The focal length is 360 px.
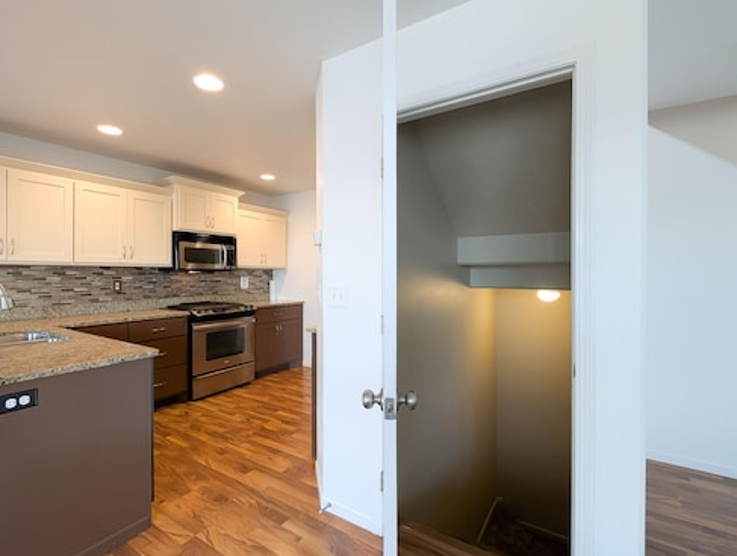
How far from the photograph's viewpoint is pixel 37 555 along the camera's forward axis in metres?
1.46

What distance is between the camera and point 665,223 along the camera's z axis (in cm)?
255

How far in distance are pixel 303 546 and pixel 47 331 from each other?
7.20ft

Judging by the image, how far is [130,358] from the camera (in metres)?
1.71

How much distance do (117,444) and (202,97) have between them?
6.82 ft

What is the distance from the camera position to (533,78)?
1.36m

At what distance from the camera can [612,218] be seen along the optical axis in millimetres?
1224

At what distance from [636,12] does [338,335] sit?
69.1 inches

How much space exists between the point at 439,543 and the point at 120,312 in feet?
11.5

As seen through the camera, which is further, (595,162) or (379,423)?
(379,423)

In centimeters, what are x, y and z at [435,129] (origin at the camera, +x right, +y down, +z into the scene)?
(42, -92, 222)

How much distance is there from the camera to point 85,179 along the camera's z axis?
3.17 m

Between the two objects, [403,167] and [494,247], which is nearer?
[403,167]

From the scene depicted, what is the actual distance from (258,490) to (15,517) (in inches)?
43.2

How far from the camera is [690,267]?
248 cm

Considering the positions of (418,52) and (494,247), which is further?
(494,247)

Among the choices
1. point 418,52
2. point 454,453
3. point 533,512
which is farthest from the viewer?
point 533,512

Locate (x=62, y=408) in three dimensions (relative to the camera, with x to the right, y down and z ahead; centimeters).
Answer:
(-132, 56, 153)

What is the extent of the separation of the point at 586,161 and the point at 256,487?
2.41m

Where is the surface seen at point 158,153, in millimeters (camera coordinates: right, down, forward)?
(-2037, -1200, 3453)

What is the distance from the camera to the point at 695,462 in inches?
96.9

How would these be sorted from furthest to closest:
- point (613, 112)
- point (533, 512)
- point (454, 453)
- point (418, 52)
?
point (533, 512) > point (454, 453) > point (418, 52) > point (613, 112)

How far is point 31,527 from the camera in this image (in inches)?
56.7
